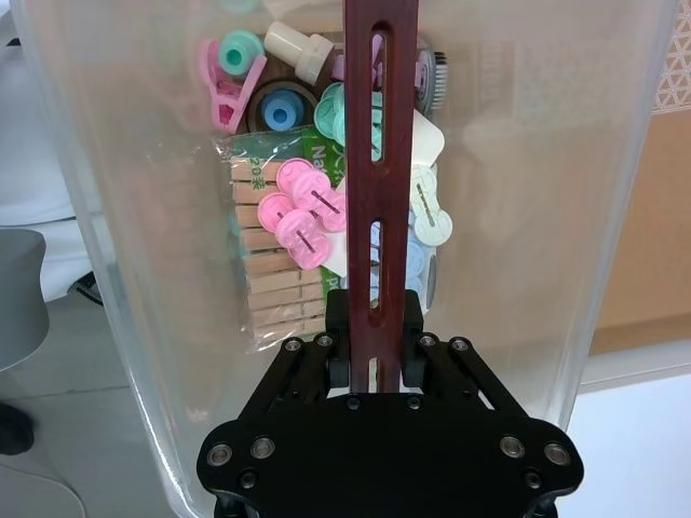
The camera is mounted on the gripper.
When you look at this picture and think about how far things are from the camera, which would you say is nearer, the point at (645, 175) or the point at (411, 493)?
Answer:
point at (411, 493)
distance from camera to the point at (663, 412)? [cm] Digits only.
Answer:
39.7
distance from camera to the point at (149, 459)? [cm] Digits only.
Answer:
106.7
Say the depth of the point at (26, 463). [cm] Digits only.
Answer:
102.4
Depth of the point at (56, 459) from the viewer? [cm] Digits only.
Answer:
103.1
